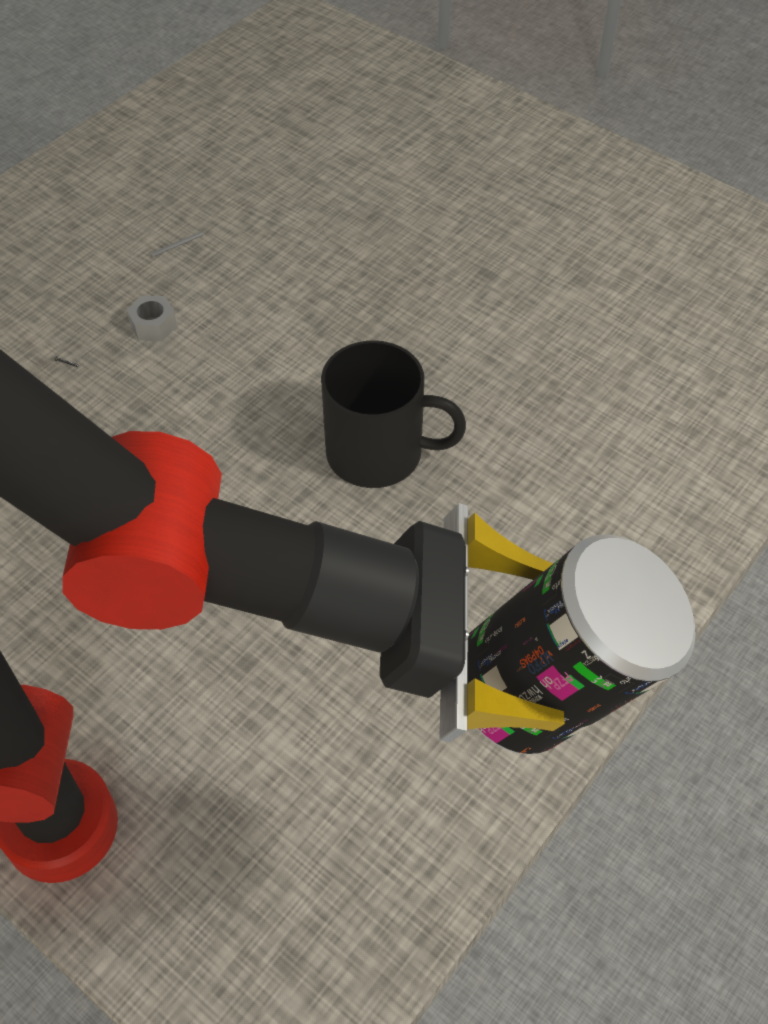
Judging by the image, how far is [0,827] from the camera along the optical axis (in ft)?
2.495

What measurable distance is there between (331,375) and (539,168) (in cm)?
42.7

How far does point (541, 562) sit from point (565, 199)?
707 mm

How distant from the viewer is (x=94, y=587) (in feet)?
1.548

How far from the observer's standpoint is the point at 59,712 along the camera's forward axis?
2.275ft

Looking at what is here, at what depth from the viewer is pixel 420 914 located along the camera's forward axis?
0.762 m

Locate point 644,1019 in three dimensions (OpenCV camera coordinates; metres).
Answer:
(0.330, 0.644, 1.455)

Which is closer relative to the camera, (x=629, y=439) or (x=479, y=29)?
(x=629, y=439)

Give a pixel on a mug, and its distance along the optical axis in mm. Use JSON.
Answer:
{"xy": [385, 436], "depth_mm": 915}

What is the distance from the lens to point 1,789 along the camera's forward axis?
2.149 ft

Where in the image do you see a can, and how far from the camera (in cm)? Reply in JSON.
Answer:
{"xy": [584, 638], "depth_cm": 50.6}

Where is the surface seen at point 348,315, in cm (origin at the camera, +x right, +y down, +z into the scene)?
(-3.4, -18.6, 108.8)

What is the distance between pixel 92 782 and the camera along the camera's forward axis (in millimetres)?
779

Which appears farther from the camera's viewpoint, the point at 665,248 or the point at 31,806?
the point at 665,248

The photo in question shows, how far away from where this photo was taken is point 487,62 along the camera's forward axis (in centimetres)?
266.8

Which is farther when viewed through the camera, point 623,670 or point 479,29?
point 479,29

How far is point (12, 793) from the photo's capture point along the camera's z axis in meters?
0.660

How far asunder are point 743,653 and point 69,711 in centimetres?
129.6

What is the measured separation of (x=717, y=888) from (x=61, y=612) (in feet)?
3.454
